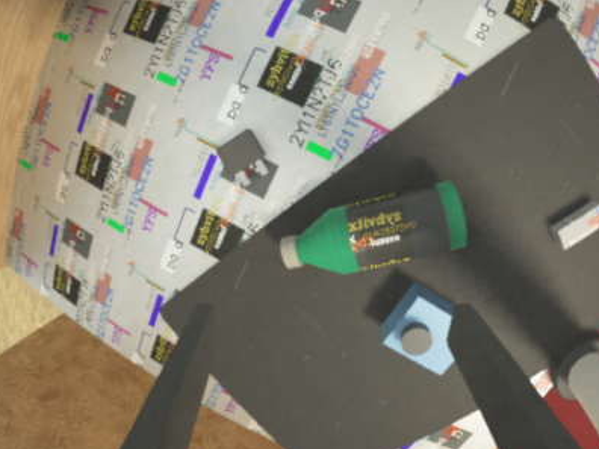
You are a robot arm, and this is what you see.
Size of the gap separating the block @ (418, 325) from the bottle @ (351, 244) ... 3.7 cm
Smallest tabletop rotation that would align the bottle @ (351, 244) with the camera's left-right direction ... 16 degrees
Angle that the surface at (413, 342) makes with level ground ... 0 degrees
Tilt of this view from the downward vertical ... 17 degrees
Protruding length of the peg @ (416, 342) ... 1.4 cm
